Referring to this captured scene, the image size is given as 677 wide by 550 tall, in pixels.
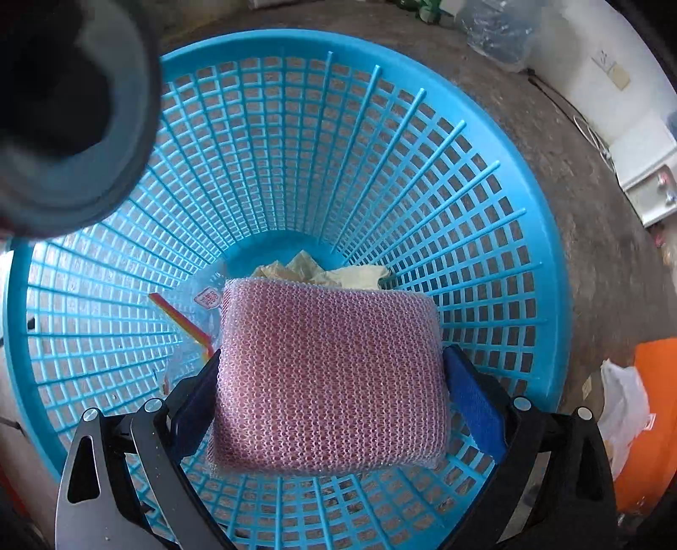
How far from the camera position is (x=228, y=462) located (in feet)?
0.24

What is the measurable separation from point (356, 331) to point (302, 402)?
0.03 meters

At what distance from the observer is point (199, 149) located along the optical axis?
0.15 metres

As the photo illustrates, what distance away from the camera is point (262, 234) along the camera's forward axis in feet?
0.85

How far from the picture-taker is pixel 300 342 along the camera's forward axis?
3.61 inches

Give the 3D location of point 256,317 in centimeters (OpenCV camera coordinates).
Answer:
(-3.0, 1.4, 9.2)

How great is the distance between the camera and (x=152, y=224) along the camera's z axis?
161 millimetres

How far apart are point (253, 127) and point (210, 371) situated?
150 millimetres

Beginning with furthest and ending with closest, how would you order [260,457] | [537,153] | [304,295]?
[537,153] → [304,295] → [260,457]

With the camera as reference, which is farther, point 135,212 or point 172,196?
point 172,196

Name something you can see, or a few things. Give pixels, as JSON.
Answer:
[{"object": "white cabinet", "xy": [648, 174]}, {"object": "white plastic bag", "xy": [622, 406]}, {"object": "basket", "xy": [487, 178]}, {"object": "clear wrapper", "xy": [191, 313]}]

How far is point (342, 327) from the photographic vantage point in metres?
0.10

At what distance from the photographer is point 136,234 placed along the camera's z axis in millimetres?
150

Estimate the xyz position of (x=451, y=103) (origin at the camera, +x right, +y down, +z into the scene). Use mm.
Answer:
(46, -71, 80)

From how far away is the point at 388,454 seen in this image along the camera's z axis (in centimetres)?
7.9

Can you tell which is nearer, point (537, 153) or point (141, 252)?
point (141, 252)

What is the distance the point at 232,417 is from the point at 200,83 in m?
0.17
